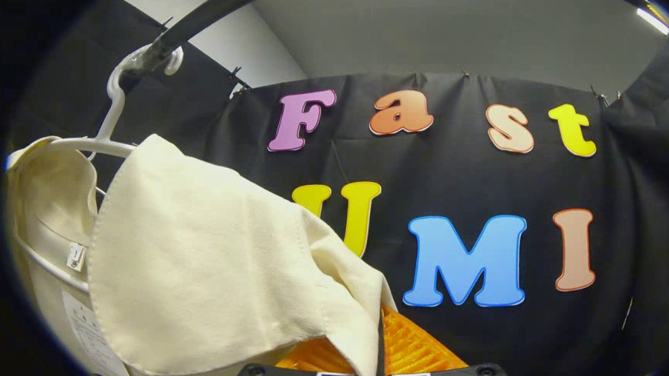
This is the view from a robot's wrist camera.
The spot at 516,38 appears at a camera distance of 116.3 centimetres.
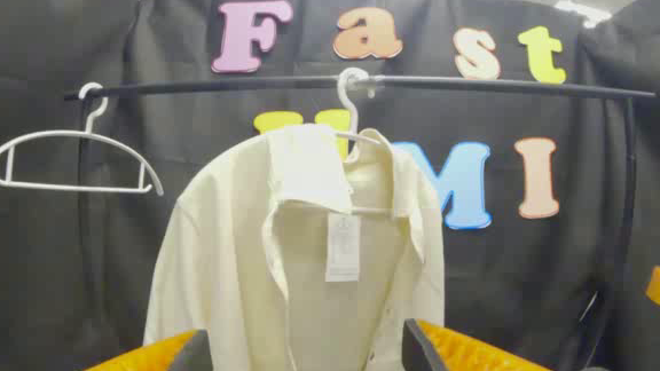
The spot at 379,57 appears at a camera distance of 117.1 centimetres.
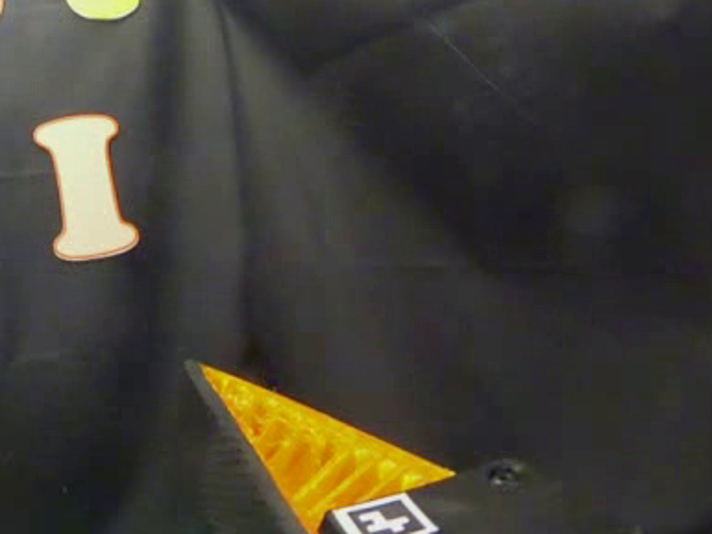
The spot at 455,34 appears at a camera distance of 63.0 centimetres.
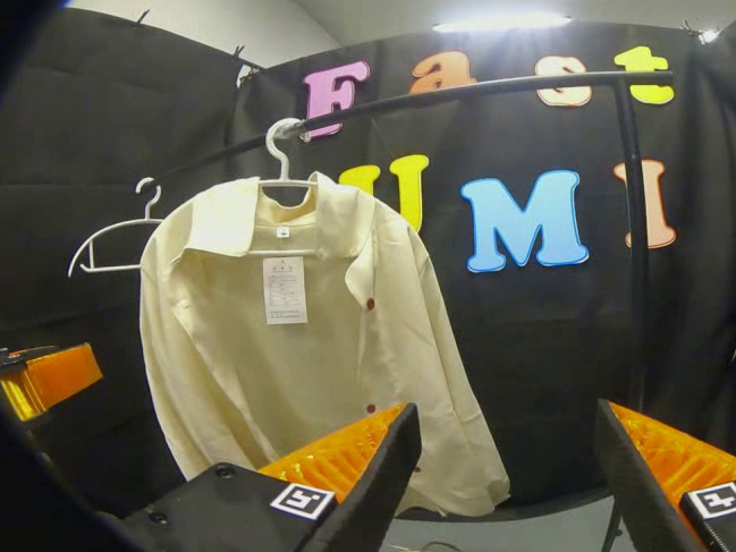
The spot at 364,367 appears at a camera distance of 48.0 centimetres.
